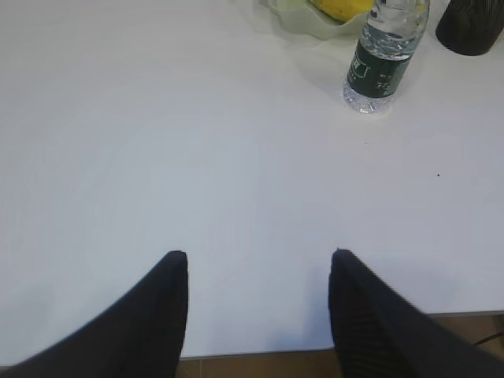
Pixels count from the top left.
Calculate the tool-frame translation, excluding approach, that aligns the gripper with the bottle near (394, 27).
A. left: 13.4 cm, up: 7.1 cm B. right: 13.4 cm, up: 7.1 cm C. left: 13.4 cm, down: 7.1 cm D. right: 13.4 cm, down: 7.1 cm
B
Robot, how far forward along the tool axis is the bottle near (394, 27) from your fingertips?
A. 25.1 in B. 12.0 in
B
